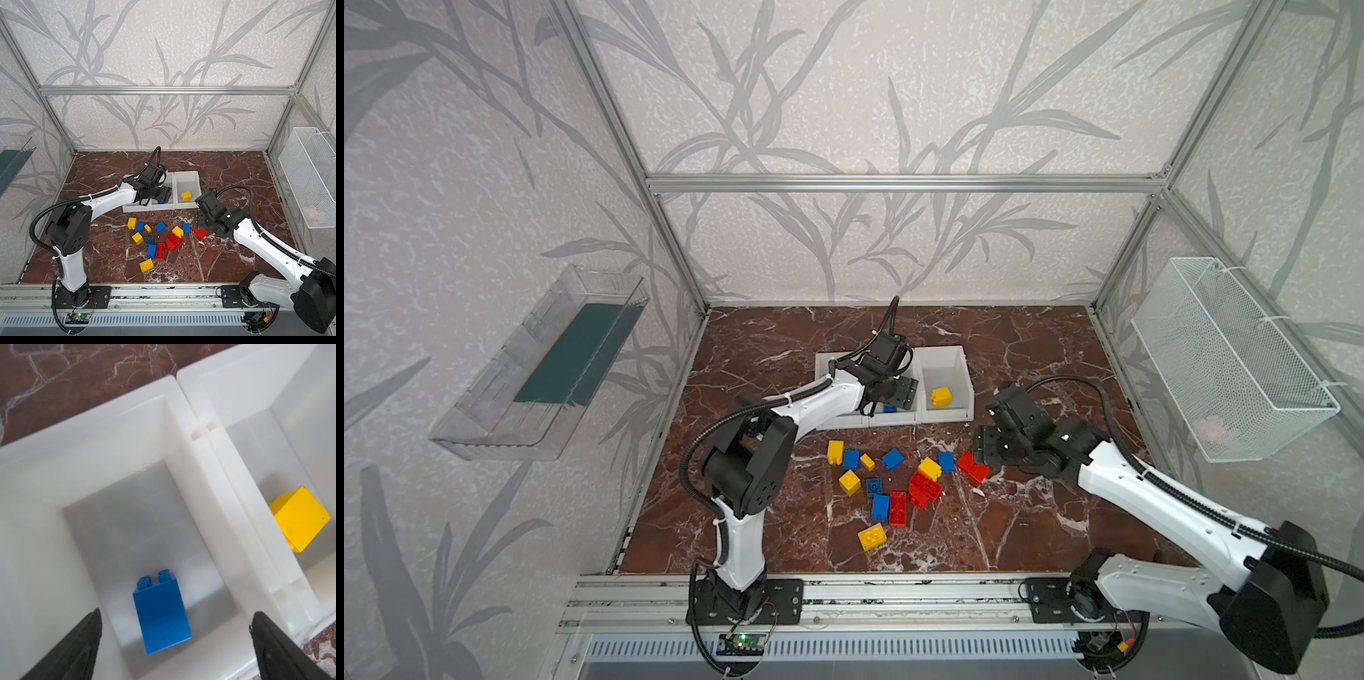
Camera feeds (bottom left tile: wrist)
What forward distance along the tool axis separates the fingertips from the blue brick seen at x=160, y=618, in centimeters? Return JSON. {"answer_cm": 2.3}
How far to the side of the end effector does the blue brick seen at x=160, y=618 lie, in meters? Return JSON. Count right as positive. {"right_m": -0.010}
